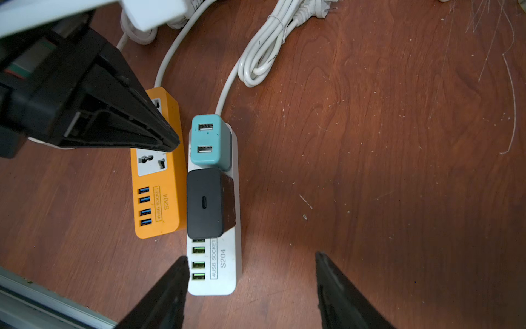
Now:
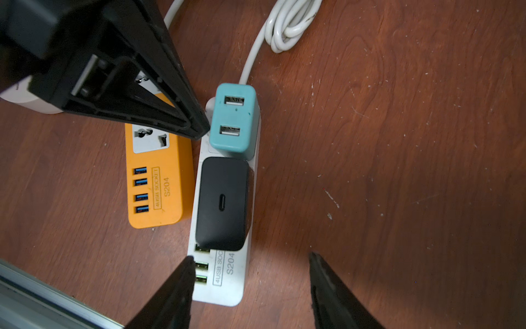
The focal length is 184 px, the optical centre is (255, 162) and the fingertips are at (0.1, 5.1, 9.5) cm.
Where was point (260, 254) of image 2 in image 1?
[248, 255]
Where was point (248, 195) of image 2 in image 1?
[223, 194]
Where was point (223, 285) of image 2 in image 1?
[219, 278]
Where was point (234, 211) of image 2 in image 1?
[213, 207]
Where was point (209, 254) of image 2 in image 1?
[205, 253]
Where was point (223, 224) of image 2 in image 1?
[206, 219]
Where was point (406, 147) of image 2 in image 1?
[364, 153]
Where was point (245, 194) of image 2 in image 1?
[221, 193]
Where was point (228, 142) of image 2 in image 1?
[205, 157]
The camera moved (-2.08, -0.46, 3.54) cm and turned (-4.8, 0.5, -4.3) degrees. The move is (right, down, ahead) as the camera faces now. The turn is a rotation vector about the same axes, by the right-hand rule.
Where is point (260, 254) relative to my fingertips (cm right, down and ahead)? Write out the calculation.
In image 1: (248, 255)
Lens distortion: small
Corrected for the turn = (248, 255) rotated by (4.8, -0.5, 4.3) degrees = (241, 236)
Shift in x = 241 - 260 = -19 px
Pixels from centre = 241 - 255 = -14 px
Depth = (focal length * move right - pixels from centre * move ahead) / shift = (184 * (-2.08) - (-14) * 3.54) / (-19) = (-382.72 - (-49.56)) / (-19) = -333.16 / (-19) = 17.5 cm
Right of the camera ≈ 0.5 cm
Down from the camera ≈ 8.2 cm
From the fingertips = (right, down, depth) - fingertips = (0.5, 8.2, 17.5) - (0.1, 5.1, 9.5) = (0.4, 3.1, 8.0) cm
Between the fingers? no
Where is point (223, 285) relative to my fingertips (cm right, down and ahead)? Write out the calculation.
In image 1: (219, 278)
Lens distortion: small
Corrected for the turn = (219, 278) rotated by (4.8, -0.5, 4.3) degrees = (211, 255)
Shift in y = 255 - 285 = -30 px
Pixels from centre = 255 - 162 = 93 px
Depth = (focal length * move down - pixels from centre * move ahead) / shift = (184 * (-0.46) - 93 * 3.54) / (-30) = (-84.64 - 329.22) / (-30) = -413.86 / (-30) = 13.8 cm
Right of the camera ≈ -2.4 cm
Down from the camera ≈ 8.6 cm
From the fingertips = (right, down, depth) - fingertips = (-2.4, 8.6, 13.8) - (0.1, 5.1, 9.5) = (-2.5, 3.5, 4.3) cm
Between the fingers? no
